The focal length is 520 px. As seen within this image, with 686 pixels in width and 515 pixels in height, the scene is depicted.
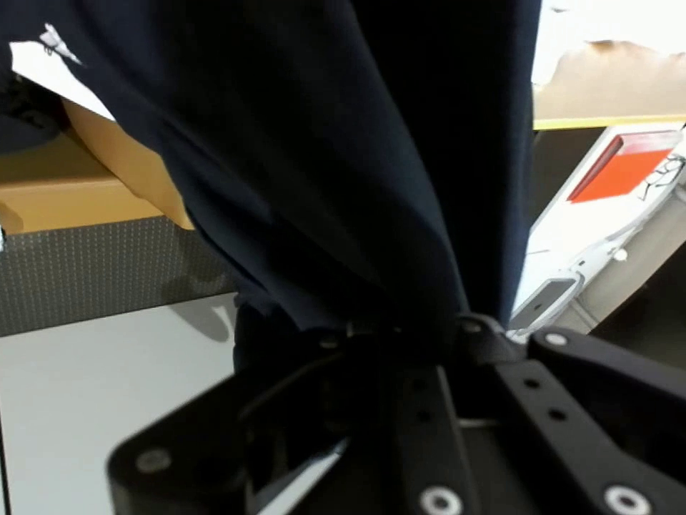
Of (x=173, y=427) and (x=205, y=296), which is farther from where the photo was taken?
(x=205, y=296)

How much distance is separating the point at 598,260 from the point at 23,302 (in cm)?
225.6

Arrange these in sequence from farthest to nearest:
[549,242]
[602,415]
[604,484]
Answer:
[549,242]
[602,415]
[604,484]

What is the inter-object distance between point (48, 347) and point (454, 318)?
220.4 centimetres

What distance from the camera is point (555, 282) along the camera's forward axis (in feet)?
7.346

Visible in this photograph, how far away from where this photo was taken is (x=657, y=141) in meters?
1.651

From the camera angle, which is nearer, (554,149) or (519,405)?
(519,405)

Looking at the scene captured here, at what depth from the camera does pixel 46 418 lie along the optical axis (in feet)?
5.985

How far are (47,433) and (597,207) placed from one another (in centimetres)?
205.9

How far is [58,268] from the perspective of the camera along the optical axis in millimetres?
1825

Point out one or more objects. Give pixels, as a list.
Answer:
- cloth (312, 157)

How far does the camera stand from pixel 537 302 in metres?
2.341

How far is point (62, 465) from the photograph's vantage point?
1.747m

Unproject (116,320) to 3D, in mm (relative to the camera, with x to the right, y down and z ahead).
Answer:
(-939, 262, 2124)

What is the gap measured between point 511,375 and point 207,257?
2.119 metres

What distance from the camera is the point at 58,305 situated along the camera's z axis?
1948 mm

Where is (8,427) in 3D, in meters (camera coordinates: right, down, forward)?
(-1.171, 0.594, 1.771)

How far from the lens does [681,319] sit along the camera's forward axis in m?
1.996
